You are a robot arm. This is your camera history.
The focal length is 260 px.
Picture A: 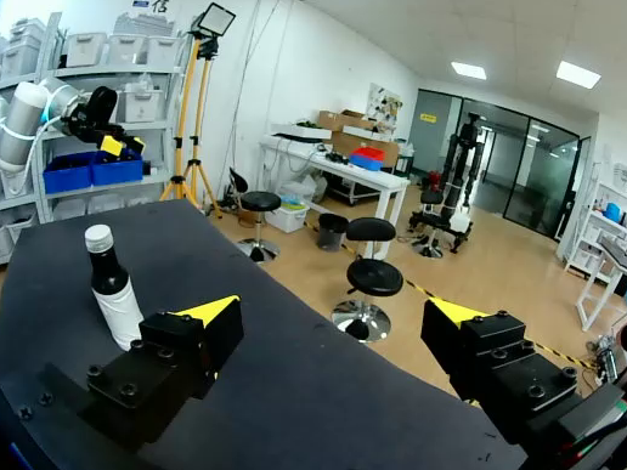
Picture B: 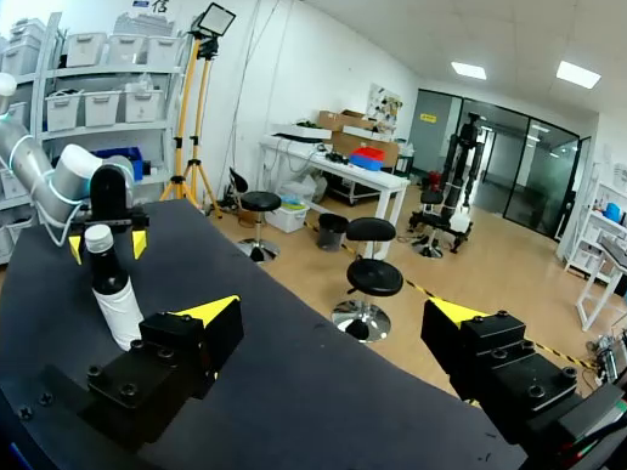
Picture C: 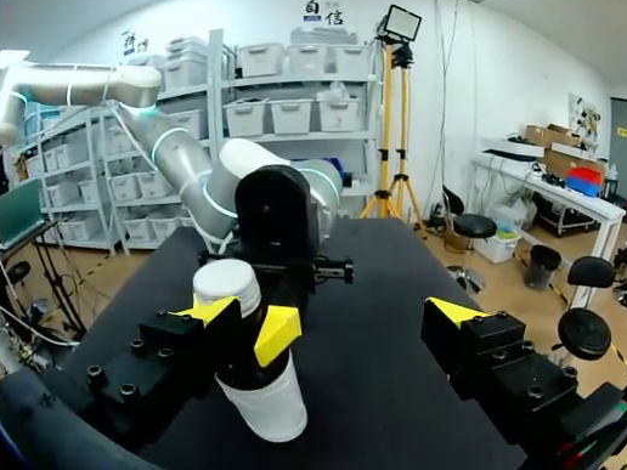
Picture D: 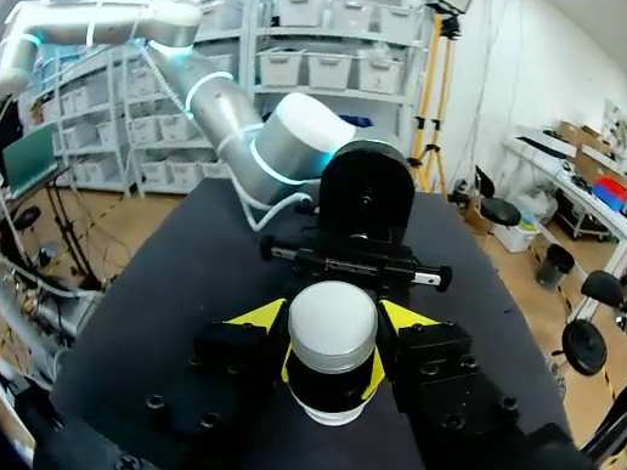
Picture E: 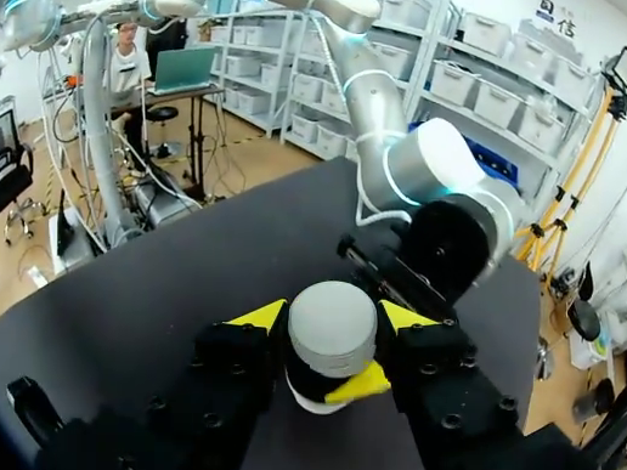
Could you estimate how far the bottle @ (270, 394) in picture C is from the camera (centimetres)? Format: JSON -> {"value_cm": 16}
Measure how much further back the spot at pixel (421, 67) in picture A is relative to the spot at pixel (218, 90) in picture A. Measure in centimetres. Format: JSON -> {"value_cm": 177}
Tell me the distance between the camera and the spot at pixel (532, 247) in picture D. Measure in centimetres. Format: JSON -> {"value_cm": 168}
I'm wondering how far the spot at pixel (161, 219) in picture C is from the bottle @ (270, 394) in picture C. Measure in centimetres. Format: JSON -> {"value_cm": 203}
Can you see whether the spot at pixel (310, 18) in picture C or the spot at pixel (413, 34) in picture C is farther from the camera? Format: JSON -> {"value": "spot at pixel (310, 18) in picture C"}
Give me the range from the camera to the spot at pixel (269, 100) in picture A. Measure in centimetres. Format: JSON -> {"value_cm": 256}
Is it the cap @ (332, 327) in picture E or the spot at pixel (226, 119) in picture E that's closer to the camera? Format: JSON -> {"value": "cap @ (332, 327) in picture E"}
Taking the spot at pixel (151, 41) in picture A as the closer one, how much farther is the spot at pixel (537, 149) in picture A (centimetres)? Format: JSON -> {"value_cm": 228}
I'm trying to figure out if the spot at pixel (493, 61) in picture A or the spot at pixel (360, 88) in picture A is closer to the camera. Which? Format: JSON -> {"value": "spot at pixel (493, 61) in picture A"}
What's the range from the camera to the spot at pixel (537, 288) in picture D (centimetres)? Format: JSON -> {"value_cm": 130}
